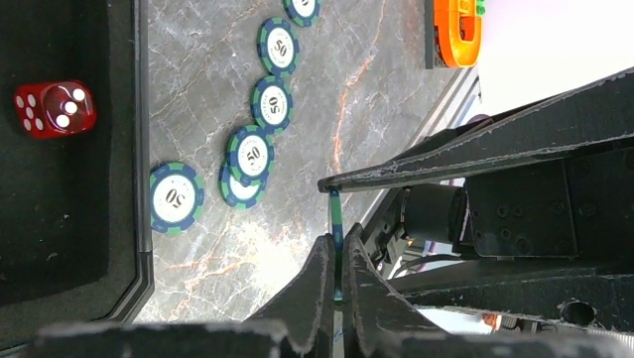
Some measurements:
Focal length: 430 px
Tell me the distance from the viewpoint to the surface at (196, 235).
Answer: approx. 26.2 centimeters
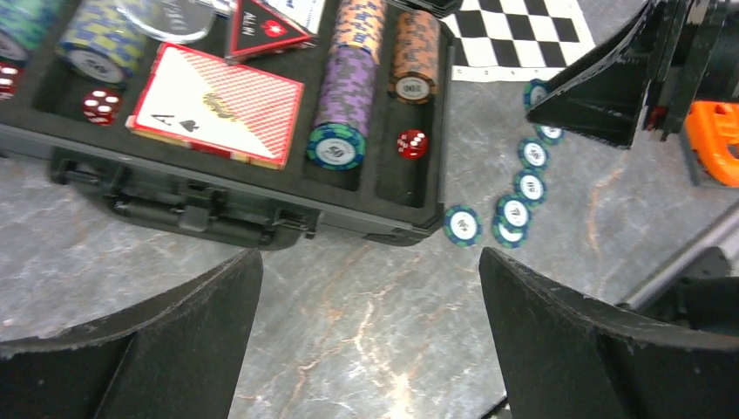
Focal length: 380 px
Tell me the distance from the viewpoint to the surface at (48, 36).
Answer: approx. 22.5 centimeters
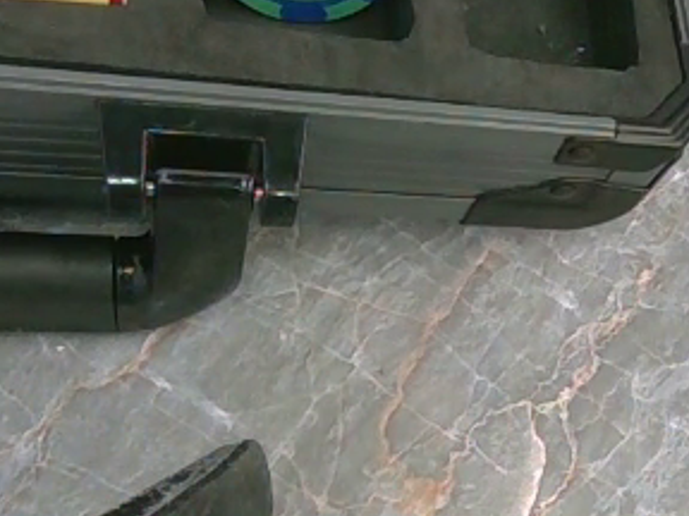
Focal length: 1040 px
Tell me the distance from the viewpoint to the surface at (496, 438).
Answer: approx. 25.2 centimeters
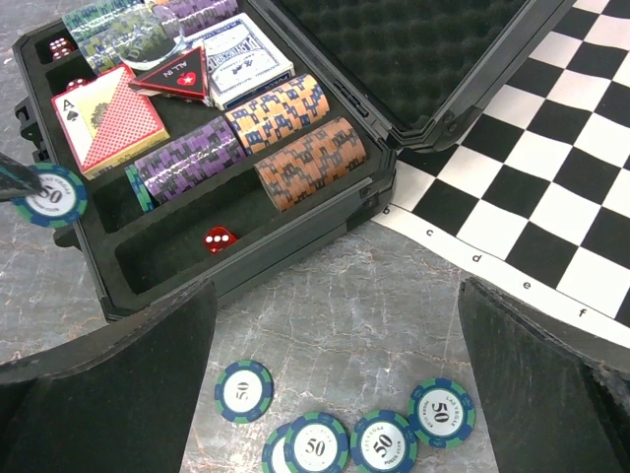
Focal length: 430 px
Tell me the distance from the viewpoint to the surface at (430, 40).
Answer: approx. 28.8 centimeters
